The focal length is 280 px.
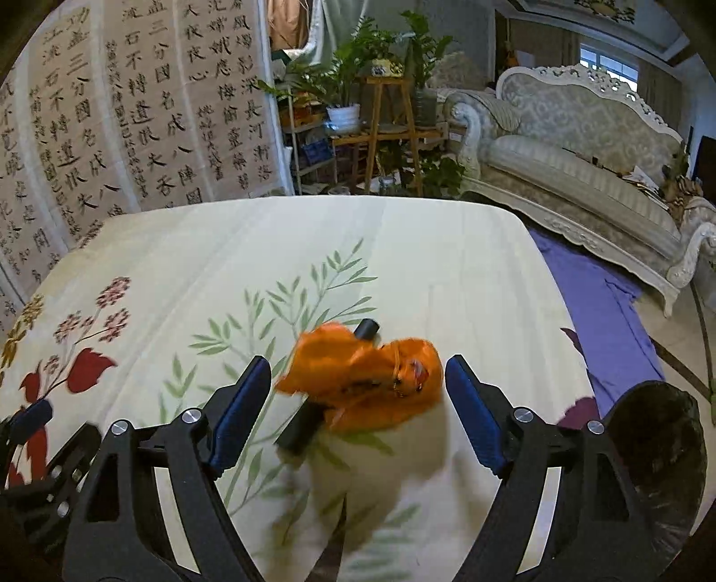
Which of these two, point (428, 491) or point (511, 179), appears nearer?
point (428, 491)

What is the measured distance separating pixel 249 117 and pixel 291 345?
3.401 ft

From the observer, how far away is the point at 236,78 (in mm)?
716

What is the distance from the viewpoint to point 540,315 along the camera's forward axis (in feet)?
0.57

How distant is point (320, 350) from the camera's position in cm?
9.4

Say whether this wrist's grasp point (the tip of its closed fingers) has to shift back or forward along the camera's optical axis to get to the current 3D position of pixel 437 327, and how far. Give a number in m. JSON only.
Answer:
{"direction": "forward", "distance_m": 0.047}

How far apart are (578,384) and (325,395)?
0.522 ft

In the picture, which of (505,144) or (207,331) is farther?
(505,144)

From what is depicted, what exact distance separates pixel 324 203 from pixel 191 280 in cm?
17.3

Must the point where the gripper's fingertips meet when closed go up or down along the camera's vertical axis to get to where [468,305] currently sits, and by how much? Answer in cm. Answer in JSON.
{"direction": "up", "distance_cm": 2.5}

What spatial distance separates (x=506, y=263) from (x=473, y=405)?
6.81 inches

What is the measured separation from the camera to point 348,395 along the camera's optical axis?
0.369 feet

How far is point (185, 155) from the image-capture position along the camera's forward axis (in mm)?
751

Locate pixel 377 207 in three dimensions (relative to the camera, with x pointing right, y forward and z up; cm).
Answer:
(2.0, 30.0, 9.1)

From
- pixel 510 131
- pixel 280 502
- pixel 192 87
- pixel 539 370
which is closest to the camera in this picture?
pixel 280 502

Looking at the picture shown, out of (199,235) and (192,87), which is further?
(192,87)

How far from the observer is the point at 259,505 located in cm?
10.0

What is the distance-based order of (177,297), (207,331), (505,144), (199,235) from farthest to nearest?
(505,144) > (199,235) > (177,297) > (207,331)

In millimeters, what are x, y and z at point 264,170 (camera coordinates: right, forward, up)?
(-392, 1021, 490)

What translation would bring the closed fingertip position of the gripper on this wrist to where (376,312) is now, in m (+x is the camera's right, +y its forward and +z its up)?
(0.011, 0.061, 0.020)

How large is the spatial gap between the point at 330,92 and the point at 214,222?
3.676 feet

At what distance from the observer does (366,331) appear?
171 millimetres

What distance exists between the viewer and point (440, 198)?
52.90 inches

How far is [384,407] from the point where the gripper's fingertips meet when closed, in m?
0.03

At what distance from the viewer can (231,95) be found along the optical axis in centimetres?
74.4

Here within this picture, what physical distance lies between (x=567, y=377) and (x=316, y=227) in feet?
0.84

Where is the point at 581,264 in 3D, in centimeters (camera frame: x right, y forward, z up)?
(116.6, 110.0, 13.1)
